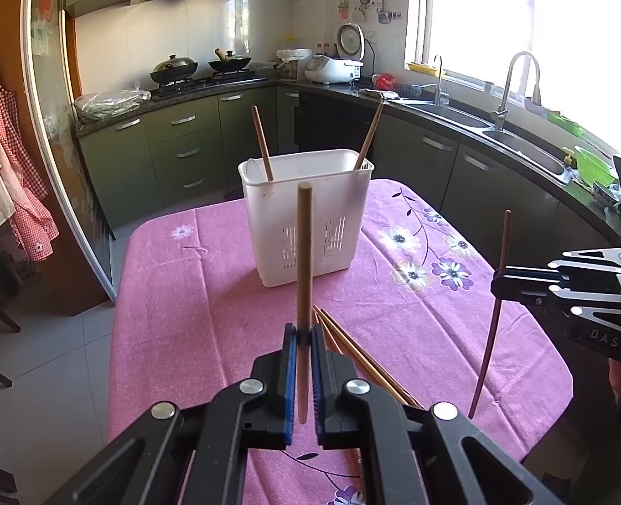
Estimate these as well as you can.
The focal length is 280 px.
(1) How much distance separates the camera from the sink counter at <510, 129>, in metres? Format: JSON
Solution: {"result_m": 1.006}
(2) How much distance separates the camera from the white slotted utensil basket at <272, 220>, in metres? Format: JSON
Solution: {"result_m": 0.296}
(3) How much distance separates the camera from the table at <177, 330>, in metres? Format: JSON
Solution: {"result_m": 0.311}
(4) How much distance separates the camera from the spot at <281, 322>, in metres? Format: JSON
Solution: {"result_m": 0.330}
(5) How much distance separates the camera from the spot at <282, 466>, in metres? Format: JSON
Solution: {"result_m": 0.203}
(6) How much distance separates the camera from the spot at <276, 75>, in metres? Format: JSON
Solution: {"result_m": 1.714}
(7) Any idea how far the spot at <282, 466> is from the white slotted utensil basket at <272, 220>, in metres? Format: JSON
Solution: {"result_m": 0.250}
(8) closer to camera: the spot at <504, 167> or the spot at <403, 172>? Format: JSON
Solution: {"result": "spot at <504, 167>"}
